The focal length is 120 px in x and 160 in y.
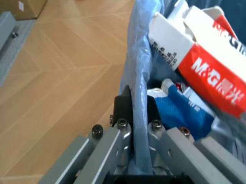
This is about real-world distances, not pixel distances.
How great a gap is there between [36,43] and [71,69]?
353 mm

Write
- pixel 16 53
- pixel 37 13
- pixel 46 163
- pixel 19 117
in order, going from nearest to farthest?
1. pixel 46 163
2. pixel 19 117
3. pixel 16 53
4. pixel 37 13

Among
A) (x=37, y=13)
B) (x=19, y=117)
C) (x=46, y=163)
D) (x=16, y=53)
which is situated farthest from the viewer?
(x=37, y=13)

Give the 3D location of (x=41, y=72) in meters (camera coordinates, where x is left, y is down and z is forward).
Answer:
(0.447, -0.084, 0.691)

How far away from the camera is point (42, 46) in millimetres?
797

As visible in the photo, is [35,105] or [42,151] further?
[35,105]

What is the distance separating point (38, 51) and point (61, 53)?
0.161 m

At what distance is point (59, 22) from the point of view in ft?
3.007

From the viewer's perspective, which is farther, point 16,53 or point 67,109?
point 16,53

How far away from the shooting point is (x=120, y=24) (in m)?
0.850

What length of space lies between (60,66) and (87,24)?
328mm

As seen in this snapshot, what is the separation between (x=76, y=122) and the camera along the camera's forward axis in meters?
0.537

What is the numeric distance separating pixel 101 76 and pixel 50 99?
0.860 feet

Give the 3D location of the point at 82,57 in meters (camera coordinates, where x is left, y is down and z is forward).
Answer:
(0.226, -0.153, 0.722)

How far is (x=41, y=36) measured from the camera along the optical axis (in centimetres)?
84.9

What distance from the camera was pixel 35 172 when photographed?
1.494ft

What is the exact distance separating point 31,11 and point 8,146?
773mm

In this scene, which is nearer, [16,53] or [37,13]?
[16,53]

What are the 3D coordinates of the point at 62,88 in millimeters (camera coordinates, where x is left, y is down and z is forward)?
(300, -18, 630)

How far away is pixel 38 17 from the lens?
3.181 feet

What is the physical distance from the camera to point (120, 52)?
719 mm

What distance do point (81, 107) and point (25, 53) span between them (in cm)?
53.0

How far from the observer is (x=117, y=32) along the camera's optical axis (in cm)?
81.2
